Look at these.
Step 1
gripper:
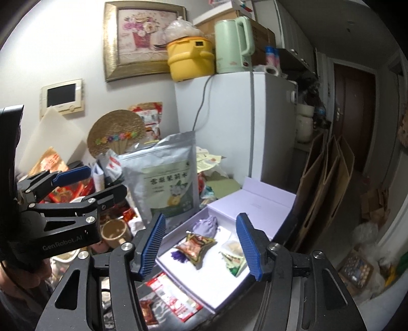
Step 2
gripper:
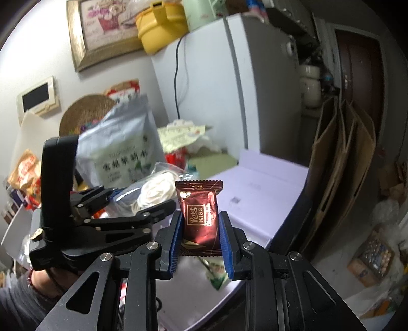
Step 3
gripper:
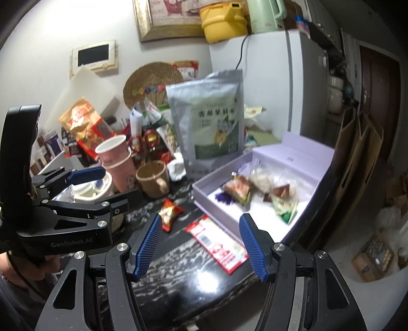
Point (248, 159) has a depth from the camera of 44 cm.
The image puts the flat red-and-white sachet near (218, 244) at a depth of 28 cm.
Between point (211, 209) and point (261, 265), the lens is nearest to point (261, 265).
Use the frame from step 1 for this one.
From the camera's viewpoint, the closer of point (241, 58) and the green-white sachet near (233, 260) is the green-white sachet near (233, 260).
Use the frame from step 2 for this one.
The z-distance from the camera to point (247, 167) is 47 cm.
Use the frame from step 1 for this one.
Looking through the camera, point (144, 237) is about 9 cm away.
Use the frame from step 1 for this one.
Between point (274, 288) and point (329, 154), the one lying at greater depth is point (329, 154).
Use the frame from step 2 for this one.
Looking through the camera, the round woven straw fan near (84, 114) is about 42 cm away.
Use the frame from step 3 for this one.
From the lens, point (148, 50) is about 56 cm away.
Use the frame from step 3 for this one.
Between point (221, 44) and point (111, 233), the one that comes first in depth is point (111, 233).
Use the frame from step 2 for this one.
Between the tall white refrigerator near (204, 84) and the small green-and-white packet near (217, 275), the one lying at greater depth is the tall white refrigerator.
